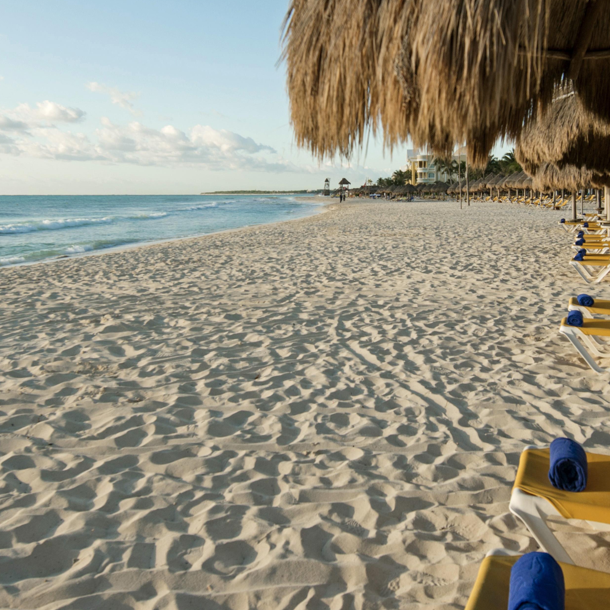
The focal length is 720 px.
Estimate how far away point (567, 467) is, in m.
2.400
